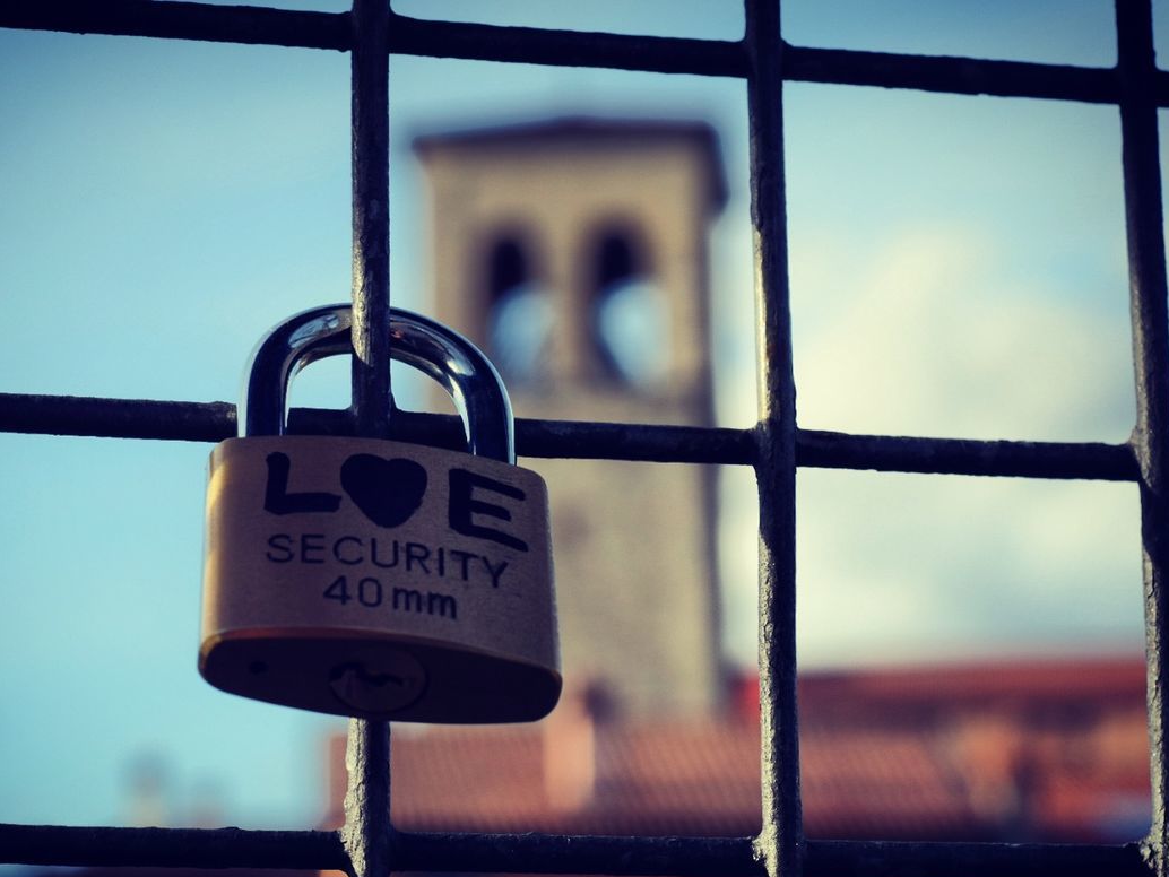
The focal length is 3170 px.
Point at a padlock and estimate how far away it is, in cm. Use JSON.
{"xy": [379, 548], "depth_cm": 36.2}
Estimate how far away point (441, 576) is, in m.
0.36
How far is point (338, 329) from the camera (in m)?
0.37
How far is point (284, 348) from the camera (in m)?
0.37
